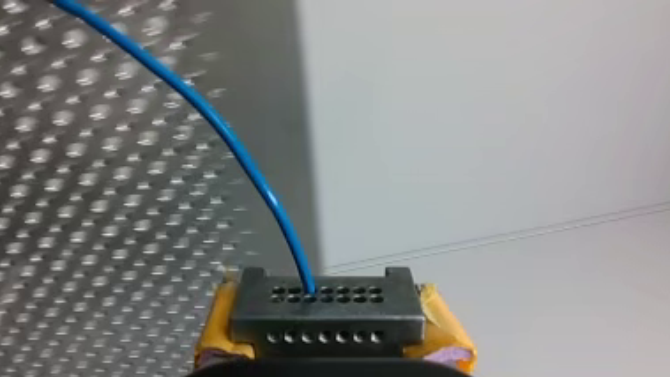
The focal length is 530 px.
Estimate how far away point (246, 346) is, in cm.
12.3
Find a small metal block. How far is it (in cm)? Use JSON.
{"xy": [359, 319], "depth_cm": 12.0}
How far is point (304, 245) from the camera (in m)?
0.38
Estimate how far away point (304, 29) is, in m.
0.29
